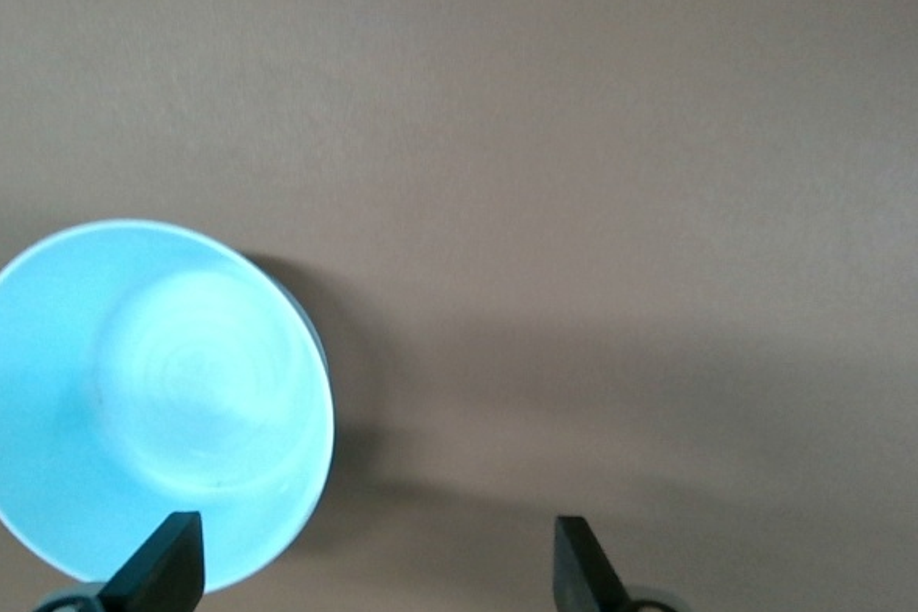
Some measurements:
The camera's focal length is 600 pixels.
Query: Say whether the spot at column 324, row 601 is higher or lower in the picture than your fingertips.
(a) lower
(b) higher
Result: a
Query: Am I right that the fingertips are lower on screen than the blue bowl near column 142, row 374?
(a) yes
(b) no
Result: a
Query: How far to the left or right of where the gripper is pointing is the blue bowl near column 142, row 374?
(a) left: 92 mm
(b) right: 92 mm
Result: a
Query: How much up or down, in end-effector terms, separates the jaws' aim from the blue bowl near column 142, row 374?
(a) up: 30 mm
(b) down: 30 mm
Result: a
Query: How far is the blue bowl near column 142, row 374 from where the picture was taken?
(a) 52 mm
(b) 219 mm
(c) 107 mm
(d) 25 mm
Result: b
